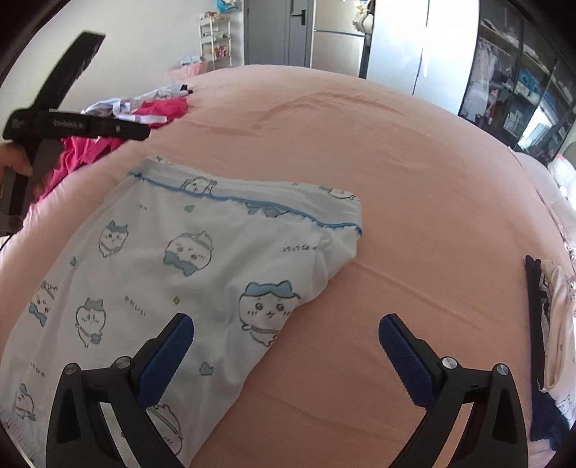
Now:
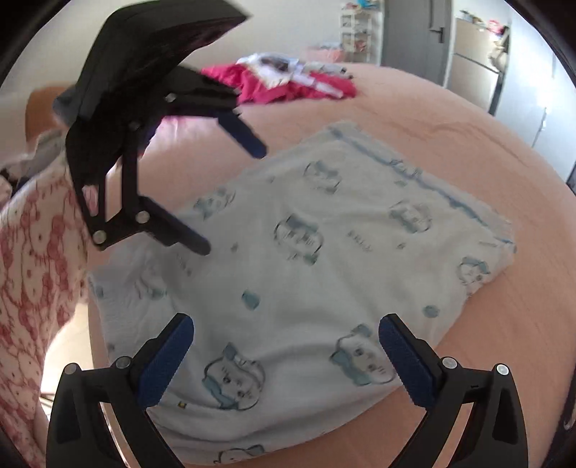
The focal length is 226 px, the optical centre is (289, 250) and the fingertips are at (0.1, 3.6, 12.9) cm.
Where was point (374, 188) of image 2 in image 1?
[159, 227]
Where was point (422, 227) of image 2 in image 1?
[203, 261]
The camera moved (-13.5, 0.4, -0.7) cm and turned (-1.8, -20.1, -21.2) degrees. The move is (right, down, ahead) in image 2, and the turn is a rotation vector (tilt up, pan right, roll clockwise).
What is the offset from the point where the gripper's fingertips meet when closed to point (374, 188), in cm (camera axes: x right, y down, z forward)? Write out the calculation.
Match in image 1: (159, 227)
Lens distortion: too large to triangulate
Estimated depth ≈ 20.0 cm
Right of the camera ≈ 8.2 cm
Down from the camera ≈ -6.0 cm
From the fingertips = (right, down, depth) − fingertips = (8.2, -6.0, 20.0) − (0.1, 3.6, 12.9) = (8.1, -9.6, 7.1) cm
Would closing now pinch that exact spot? no
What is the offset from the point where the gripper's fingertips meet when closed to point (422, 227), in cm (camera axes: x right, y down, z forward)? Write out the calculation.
Match in image 1: (203, 261)
Lens distortion: too large to triangulate
Estimated depth ≈ 17.1 cm
Right of the camera ≈ 11.5 cm
Down from the camera ≈ -2.0 cm
From the fingertips = (right, down, depth) − fingertips = (11.5, -2.0, 17.1) − (0.1, 3.6, 12.9) = (11.4, -5.6, 4.2) cm
Would closing now pinch that exact spot? no
